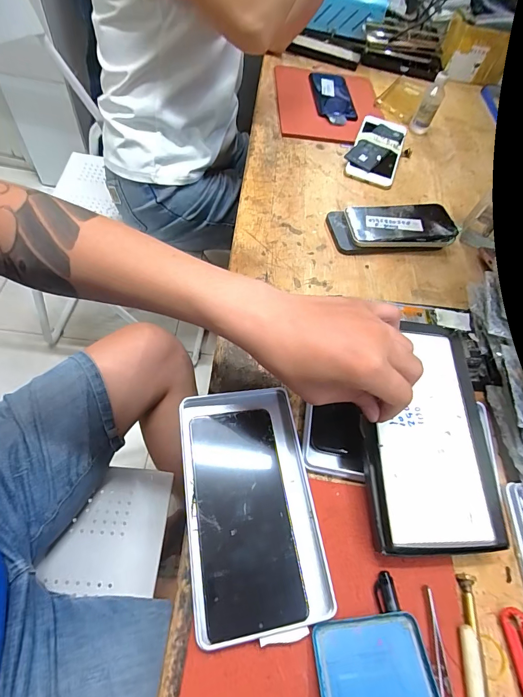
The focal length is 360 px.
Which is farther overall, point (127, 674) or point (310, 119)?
point (310, 119)

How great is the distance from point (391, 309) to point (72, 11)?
1303 mm

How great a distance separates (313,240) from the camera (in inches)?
18.57

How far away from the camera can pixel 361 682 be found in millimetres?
242

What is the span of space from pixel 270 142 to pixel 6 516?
2.061ft

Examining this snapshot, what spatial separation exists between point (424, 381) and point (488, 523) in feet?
0.406

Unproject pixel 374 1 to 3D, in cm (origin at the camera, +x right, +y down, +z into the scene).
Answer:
(22.1, -67.8, 70.0)

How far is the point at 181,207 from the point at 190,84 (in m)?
0.201

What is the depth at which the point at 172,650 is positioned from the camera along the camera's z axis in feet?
0.815

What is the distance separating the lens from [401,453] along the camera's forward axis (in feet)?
0.999

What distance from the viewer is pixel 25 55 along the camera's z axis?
100.8 centimetres

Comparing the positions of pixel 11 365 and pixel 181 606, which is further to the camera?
pixel 11 365

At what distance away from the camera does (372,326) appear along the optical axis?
0.250 metres

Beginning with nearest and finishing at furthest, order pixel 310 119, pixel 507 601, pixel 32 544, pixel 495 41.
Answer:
pixel 507 601, pixel 32 544, pixel 310 119, pixel 495 41

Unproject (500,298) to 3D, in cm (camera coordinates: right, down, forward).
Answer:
(24.9, -5.2, 37.4)

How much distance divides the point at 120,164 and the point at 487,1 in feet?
2.434

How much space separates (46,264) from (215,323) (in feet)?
0.447

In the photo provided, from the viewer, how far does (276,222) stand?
481 millimetres

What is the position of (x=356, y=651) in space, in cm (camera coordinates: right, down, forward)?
(6.6, 21.2, 25.1)

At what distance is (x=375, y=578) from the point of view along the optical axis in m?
0.281

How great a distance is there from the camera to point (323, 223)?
487mm

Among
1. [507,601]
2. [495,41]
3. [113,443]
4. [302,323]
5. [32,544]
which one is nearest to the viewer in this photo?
[302,323]

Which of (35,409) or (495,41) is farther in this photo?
(495,41)
